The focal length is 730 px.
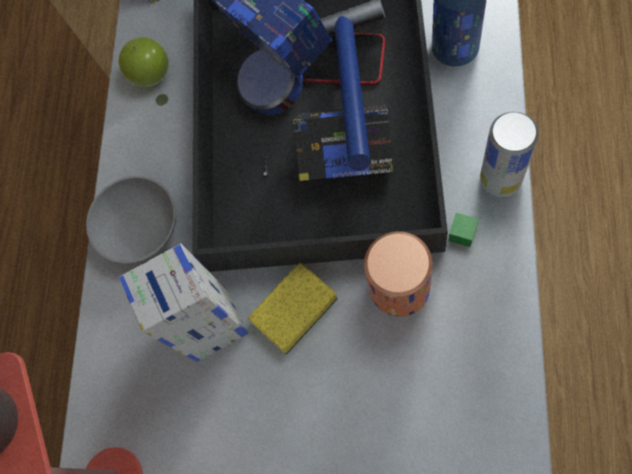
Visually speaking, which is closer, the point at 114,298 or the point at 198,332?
the point at 198,332

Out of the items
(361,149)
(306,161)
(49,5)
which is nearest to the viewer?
(361,149)

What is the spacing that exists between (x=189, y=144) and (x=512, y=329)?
487mm

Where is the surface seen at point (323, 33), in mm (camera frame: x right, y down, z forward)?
(9, -254, 914)

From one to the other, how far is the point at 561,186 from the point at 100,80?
1.136 meters

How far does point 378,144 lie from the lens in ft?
2.891

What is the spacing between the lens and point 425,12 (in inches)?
40.10

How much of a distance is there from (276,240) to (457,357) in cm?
26.8

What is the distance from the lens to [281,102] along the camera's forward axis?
0.955 m

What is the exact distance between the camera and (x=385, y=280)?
2.597ft

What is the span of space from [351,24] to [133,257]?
1.378 ft

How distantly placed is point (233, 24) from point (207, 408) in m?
0.494

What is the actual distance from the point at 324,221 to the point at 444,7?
11.75 inches

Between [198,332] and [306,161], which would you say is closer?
[198,332]

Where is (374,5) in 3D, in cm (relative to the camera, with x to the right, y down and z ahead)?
(7.8, -30.5, 96.7)

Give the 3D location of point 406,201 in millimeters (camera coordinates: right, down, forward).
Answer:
(115, -46, 931)

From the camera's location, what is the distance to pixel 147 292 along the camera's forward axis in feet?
2.404

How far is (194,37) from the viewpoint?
0.964 metres

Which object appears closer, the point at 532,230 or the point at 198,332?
the point at 198,332

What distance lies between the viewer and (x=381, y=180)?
944 mm

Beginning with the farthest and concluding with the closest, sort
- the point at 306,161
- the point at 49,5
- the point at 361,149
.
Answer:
1. the point at 49,5
2. the point at 306,161
3. the point at 361,149

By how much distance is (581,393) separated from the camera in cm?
165.0

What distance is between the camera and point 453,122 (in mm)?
961
